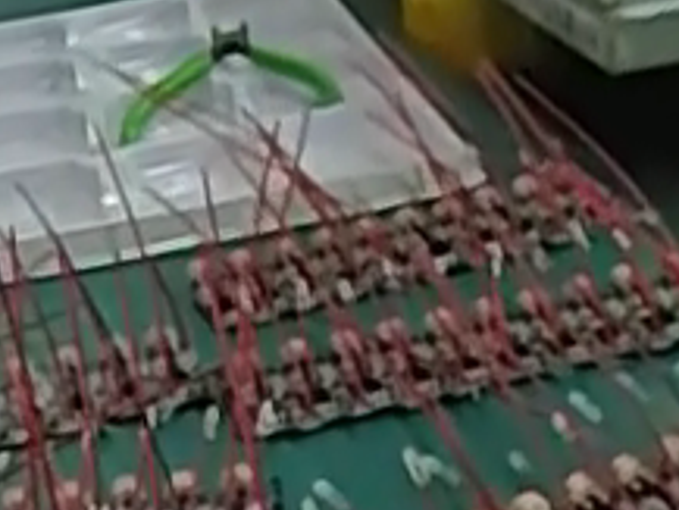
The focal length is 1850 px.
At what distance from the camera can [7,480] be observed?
52.5cm

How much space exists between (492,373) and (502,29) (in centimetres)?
37.9

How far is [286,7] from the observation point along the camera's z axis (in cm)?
99.6

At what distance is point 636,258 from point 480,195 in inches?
3.63

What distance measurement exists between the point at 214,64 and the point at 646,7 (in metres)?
0.237

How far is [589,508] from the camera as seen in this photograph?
486 millimetres

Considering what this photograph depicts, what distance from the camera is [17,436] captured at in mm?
551

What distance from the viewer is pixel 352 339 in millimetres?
592

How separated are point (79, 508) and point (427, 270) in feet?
0.599

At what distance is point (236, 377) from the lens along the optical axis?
570 mm

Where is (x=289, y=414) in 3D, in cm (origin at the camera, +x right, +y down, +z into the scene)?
(-1.5, 4.8, 55.5)

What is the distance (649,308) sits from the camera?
0.595 meters

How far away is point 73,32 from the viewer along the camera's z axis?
39.45 inches

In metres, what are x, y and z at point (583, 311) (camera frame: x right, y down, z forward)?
(0.078, 0.018, 0.598)

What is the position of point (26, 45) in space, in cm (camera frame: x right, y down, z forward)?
(-16.9, -11.3, 99.6)

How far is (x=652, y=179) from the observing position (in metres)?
0.882

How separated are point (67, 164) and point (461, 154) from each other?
18.3cm
